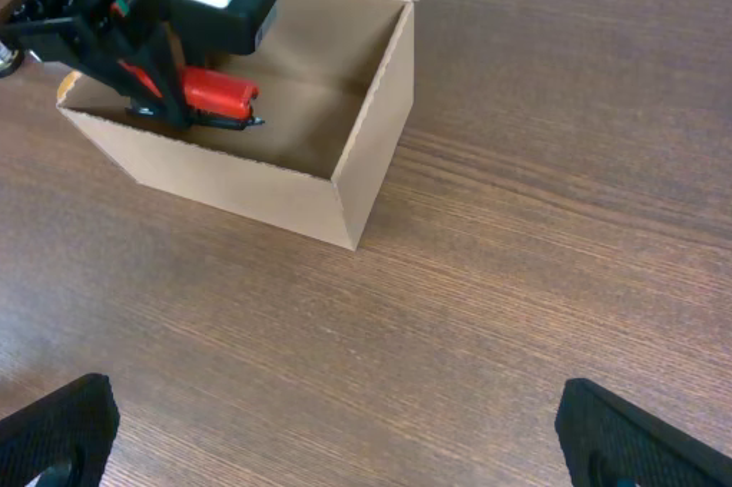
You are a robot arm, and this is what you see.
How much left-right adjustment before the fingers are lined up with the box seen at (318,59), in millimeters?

Estimate: 18 mm to the left.

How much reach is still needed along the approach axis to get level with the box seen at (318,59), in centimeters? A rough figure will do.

Approximately 32 cm.

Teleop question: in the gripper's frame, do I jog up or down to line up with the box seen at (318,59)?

You'd move up.

